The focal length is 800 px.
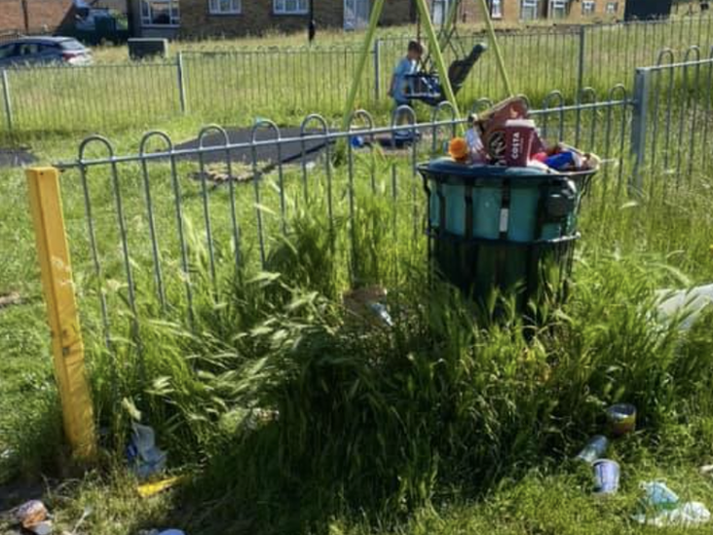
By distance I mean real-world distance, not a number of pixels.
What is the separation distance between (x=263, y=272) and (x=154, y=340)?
1.80ft

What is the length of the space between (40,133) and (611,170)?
34.4ft

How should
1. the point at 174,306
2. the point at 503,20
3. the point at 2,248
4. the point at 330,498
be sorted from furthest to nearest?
1. the point at 503,20
2. the point at 2,248
3. the point at 174,306
4. the point at 330,498

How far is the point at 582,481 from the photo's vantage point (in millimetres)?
2950

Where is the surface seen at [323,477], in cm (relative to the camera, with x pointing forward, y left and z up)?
(299, 12, -79)

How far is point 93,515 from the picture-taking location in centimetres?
292

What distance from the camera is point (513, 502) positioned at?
9.28ft

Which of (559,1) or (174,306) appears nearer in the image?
(174,306)

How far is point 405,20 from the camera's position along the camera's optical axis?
35190 millimetres

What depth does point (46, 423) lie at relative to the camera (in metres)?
3.25

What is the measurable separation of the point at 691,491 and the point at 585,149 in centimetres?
324

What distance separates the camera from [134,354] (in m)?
3.28

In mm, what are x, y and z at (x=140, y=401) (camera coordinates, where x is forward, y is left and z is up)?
(3280, 890, -550)

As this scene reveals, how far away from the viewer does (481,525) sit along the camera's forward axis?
2721mm

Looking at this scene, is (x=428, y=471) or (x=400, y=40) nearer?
(x=428, y=471)

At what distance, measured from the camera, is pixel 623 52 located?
12.7m

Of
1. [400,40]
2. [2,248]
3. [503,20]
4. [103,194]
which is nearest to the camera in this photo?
[2,248]

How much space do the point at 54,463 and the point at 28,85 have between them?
1175 cm

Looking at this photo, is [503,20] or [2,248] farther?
[503,20]

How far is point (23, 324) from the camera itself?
461 centimetres

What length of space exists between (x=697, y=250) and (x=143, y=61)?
12.2 meters

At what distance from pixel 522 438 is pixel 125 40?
41.7 meters

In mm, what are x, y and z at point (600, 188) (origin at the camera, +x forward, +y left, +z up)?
(4666, -1430, 462)
